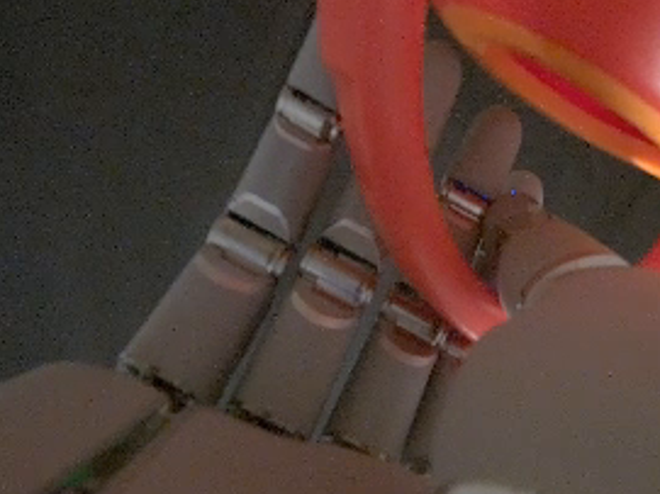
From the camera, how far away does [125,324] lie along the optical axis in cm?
61.4

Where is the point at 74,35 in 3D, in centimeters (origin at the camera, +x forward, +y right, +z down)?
(55.3, -22.1, -17.0)

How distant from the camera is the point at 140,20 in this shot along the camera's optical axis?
21.66 inches

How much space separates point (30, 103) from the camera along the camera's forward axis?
565 millimetres

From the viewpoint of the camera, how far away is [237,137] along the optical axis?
0.572m

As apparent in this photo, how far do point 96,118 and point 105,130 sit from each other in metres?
0.012

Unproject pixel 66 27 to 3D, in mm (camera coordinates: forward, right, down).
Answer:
(552, -226, -175)

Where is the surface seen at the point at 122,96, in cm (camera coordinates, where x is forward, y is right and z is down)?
(56.4, -18.6, -12.5)

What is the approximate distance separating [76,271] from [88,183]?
0.281 feet

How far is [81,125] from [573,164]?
49.8 centimetres

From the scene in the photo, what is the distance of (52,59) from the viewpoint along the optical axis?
55.8cm

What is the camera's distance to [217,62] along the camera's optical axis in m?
0.557

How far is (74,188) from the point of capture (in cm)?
58.2

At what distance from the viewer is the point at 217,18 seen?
54.9cm

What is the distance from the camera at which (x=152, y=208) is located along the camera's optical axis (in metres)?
0.586
